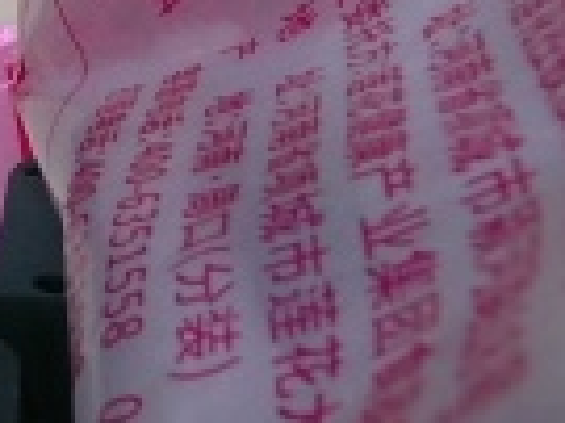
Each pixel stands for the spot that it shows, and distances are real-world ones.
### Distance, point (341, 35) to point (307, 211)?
~2 centimeters

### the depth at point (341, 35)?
~9 centimeters

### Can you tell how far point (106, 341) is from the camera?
~8 centimeters

